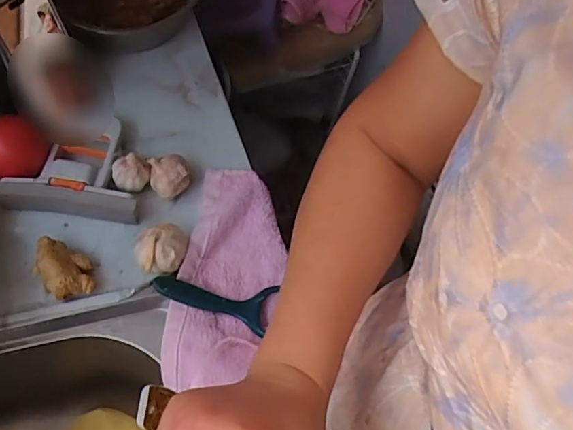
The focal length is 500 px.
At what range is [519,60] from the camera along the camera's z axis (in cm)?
16.3

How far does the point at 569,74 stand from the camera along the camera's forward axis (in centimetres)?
15.6

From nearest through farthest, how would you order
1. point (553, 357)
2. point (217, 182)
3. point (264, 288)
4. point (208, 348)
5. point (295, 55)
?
1. point (553, 357)
2. point (208, 348)
3. point (264, 288)
4. point (217, 182)
5. point (295, 55)

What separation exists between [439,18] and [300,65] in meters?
0.944

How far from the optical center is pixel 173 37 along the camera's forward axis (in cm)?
63.7

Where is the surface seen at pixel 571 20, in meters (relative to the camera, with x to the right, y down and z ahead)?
(0.078, -0.054, 0.161)

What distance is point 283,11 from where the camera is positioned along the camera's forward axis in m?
1.056

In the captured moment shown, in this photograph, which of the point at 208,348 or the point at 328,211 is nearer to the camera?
the point at 328,211

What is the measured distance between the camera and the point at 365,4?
114.7 centimetres

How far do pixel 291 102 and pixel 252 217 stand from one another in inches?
30.31

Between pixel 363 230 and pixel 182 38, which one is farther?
pixel 182 38

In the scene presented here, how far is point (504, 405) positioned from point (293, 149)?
1.218 metres

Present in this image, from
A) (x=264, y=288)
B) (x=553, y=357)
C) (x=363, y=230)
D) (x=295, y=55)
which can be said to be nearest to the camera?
(x=553, y=357)

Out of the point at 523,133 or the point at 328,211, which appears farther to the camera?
the point at 328,211

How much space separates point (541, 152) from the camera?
159mm

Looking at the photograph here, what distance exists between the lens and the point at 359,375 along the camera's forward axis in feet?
1.187

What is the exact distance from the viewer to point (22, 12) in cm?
47.4

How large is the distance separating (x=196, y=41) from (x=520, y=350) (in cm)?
58.1

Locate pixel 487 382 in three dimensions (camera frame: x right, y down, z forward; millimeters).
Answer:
(65, 56, 176)

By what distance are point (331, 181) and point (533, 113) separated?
191 mm

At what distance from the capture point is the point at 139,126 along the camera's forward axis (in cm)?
57.6

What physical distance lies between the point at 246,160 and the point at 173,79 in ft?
0.501

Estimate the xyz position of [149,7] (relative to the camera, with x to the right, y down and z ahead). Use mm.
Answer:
(-176, -259, 634)
